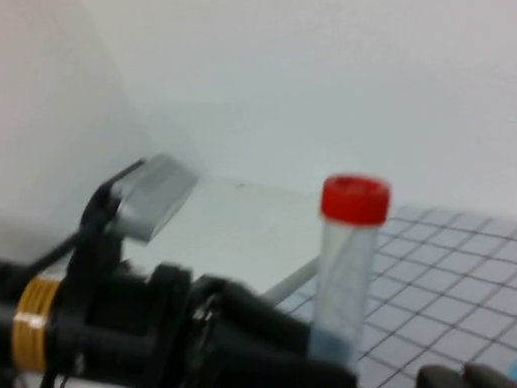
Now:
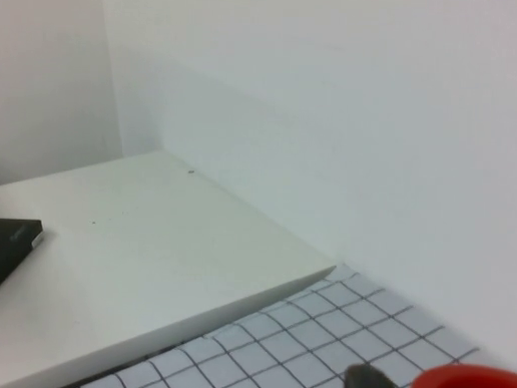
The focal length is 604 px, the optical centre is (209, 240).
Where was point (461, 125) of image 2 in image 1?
[428, 46]
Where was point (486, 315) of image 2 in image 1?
[511, 195]
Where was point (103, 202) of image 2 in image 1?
[170, 233]
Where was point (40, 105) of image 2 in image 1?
[97, 179]
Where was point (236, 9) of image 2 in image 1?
[228, 34]
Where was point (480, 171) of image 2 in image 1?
[457, 76]
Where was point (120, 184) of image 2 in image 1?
[181, 216]
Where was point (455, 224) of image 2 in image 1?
[457, 129]
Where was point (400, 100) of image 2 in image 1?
[376, 48]
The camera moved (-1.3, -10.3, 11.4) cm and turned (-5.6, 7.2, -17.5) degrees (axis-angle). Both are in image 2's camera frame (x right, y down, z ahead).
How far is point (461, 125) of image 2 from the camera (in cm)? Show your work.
Match in image 1: (428, 46)
Lens distortion: small
Corrected for the turn = (428, 46) rotated by (5.6, -7.2, 17.5) degrees = (407, 53)
Disparity in y = 53 − 125 = -72 px
Pixels from centre = 53 − 240 = -187 px
Depth = (focal length × move down − pixels from centre × move ahead) ÷ disparity = (604 × (-10.3) − (-187) × 11.4) ÷ (-72) = (-6221.2 − (-2131.8)) ÷ (-72) = -4089.4 ÷ (-72) = 56.8 cm
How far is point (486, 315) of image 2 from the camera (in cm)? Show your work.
Match in image 1: (511, 195)
Lens distortion: small
Corrected for the turn = (511, 195) rotated by (5.6, -7.2, 17.5) degrees = (432, 218)
Disparity in y = 218 − 315 = -97 px
Pixels from centre = 218 − 240 = -22 px
Depth = (focal length × move down − pixels from centre × move ahead) ÷ disparity = (604 × (-10.3) − (-22) × 11.4) ÷ (-97) = (-6221.2 − (-250.8)) ÷ (-97) = -5970.4 ÷ (-97) = 61.6 cm
